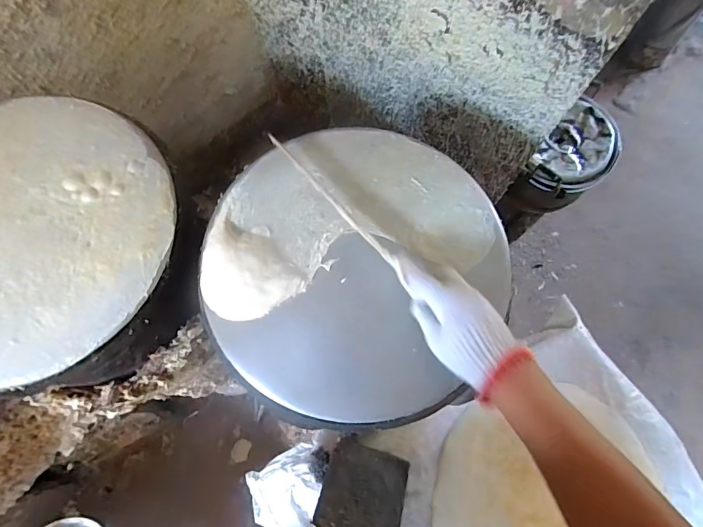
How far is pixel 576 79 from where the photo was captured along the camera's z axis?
0.640 meters

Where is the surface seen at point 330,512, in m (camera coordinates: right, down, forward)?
(-0.030, 0.361, 0.634)

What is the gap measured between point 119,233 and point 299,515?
1.684 feet

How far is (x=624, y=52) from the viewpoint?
6.545ft

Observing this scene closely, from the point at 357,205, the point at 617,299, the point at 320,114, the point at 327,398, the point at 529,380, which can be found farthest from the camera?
the point at 617,299

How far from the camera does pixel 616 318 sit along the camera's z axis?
1454 millimetres

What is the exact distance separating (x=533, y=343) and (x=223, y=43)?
952 millimetres

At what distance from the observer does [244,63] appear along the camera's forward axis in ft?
3.682

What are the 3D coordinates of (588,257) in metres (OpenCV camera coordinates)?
(0.859, -0.020, 1.555)

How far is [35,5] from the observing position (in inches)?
28.10

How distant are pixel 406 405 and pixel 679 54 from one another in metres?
2.494

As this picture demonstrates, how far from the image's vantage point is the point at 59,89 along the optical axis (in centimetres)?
84.4

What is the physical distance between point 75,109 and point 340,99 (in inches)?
24.90

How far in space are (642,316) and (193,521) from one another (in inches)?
61.54

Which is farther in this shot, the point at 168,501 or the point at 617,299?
the point at 617,299

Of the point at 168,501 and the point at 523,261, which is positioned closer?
the point at 168,501

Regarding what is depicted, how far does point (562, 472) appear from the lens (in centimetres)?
34.3

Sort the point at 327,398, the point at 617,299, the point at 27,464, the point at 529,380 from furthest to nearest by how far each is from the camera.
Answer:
the point at 617,299, the point at 27,464, the point at 327,398, the point at 529,380

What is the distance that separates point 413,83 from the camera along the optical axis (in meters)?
0.869

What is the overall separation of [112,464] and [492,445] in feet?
3.585

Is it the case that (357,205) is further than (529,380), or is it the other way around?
(357,205)

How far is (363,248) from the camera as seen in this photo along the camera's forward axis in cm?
52.7

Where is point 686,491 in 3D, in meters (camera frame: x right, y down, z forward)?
(0.541, 0.369, 0.689)
